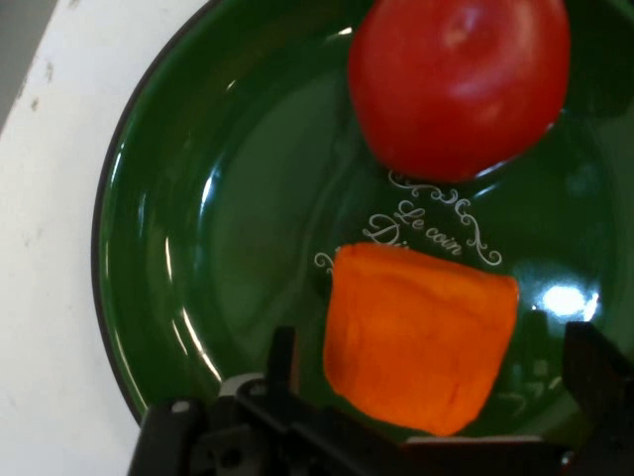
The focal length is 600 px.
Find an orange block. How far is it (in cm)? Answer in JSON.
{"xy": [416, 341], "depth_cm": 17.5}
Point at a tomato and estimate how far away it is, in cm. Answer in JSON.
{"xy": [458, 85], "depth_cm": 17.5}
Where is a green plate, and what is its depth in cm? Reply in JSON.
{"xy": [198, 259], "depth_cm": 24.7}
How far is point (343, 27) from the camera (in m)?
0.24
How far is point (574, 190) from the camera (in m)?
0.22
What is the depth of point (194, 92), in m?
0.24
